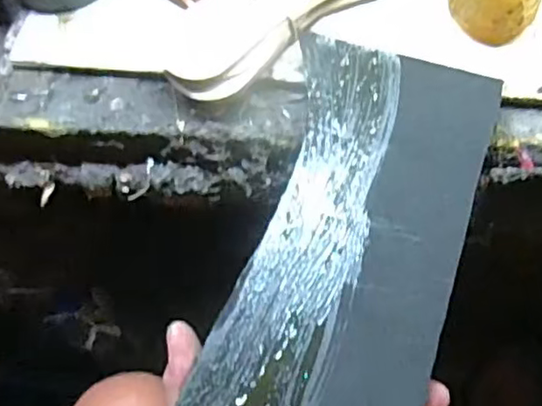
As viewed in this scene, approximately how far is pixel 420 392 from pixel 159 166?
0.812ft

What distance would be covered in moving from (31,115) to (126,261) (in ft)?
1.32

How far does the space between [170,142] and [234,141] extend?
1.85 inches

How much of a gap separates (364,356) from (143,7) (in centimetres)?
31.1

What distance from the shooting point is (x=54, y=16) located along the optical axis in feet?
1.61

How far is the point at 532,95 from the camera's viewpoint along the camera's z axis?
0.43m

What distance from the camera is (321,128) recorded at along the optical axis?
0.41m

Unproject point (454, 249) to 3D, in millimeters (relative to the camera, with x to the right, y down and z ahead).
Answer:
(111, 28, 370)

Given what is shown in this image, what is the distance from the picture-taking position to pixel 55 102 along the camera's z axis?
46.7 cm

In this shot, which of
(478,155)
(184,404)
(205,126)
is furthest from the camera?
(205,126)

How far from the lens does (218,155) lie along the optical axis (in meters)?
0.46

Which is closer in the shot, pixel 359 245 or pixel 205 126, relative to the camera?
pixel 359 245

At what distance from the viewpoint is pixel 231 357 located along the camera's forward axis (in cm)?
35.0

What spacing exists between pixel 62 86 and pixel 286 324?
0.832 feet

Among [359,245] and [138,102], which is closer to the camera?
[359,245]

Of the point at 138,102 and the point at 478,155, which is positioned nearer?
the point at 478,155

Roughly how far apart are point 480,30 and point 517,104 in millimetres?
60

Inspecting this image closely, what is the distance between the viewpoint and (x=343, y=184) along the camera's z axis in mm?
389

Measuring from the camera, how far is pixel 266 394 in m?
0.34

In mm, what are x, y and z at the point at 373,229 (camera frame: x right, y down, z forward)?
(64, 15, 378)

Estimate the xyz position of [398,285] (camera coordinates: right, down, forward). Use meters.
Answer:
(0.075, 0.048, 0.363)

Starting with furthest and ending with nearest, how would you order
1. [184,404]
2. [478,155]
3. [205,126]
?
[205,126] > [478,155] > [184,404]

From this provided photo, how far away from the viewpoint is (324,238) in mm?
376
